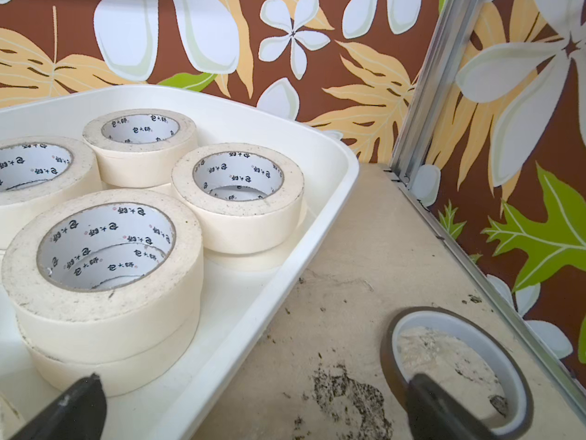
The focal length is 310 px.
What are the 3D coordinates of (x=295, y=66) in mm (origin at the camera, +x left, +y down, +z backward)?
(0, -204, -449)

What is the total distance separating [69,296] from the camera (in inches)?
5.78

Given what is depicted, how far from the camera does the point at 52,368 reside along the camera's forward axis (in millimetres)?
162

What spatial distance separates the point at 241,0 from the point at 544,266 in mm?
440

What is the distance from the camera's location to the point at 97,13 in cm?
35.9

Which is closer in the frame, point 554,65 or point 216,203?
point 216,203

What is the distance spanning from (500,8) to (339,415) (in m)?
0.456

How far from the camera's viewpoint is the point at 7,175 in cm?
24.7

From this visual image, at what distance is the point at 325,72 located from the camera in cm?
46.2

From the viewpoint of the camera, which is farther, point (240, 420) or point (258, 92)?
point (258, 92)

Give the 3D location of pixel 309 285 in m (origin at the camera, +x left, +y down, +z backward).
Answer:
(-0.012, 0.055, -0.290)

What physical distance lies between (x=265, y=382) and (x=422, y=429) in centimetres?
14.0

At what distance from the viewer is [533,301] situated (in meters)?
0.369

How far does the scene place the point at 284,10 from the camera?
0.408 meters

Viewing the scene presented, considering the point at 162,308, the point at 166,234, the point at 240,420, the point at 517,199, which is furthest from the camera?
the point at 517,199

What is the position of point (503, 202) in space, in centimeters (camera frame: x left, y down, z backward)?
(-24.0, -2.0, -40.3)

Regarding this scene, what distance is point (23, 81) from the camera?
379 millimetres

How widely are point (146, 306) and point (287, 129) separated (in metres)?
0.247

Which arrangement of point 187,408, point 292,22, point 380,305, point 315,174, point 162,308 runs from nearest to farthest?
point 187,408 → point 162,308 → point 380,305 → point 315,174 → point 292,22

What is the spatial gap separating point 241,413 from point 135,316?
0.094 m

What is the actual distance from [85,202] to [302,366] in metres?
0.191

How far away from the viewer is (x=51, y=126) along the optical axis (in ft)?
0.991

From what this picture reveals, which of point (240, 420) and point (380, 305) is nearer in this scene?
point (240, 420)
